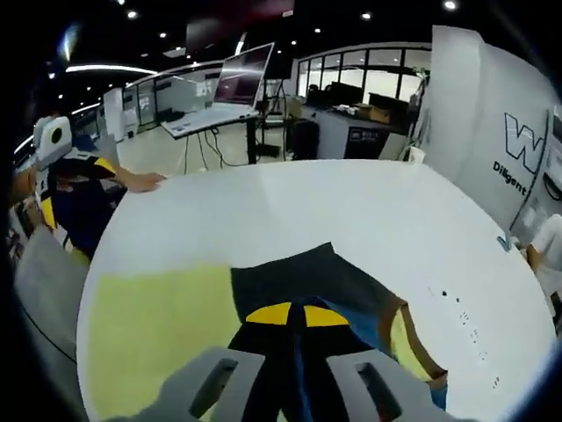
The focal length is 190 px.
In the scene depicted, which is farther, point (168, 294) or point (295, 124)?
point (295, 124)

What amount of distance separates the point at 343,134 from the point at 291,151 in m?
0.857

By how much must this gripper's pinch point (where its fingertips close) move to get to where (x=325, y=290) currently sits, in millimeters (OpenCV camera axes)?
(30, 28, 82)

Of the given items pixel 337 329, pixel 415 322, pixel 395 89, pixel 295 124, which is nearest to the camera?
pixel 337 329

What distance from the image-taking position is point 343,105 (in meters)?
2.245

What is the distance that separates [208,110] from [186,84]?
5421 millimetres

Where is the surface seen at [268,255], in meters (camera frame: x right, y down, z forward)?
(-0.032, 0.048, 0.257)

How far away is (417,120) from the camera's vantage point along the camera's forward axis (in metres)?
1.579

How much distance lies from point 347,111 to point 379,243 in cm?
203.6

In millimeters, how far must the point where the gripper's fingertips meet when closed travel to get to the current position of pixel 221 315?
114

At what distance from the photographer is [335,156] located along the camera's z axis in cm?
209.8

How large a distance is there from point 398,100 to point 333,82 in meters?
1.264

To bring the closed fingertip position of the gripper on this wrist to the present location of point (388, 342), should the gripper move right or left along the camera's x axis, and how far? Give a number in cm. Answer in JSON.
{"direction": "right", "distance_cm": 9.9}

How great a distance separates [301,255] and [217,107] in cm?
64.3

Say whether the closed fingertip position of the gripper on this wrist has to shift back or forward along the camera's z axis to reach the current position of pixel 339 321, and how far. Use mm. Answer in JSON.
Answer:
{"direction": "back", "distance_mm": 41}

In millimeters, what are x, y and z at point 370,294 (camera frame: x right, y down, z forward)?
(99, 93, 206)

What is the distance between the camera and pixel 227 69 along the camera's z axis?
1.735ft

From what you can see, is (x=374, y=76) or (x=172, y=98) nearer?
(x=374, y=76)

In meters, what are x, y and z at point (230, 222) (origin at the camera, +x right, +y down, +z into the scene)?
(-0.102, 0.003, 0.303)

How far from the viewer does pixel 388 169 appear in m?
0.563

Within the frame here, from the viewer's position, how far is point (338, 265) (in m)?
0.240

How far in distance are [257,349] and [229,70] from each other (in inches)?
32.35

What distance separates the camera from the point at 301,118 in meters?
2.451

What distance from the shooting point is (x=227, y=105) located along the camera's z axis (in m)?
0.552

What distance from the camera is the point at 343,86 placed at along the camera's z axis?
6.904ft

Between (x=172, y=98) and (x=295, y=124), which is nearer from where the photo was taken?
(x=295, y=124)

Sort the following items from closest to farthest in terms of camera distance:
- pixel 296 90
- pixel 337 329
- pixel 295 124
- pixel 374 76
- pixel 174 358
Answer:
pixel 337 329 < pixel 174 358 < pixel 295 124 < pixel 374 76 < pixel 296 90
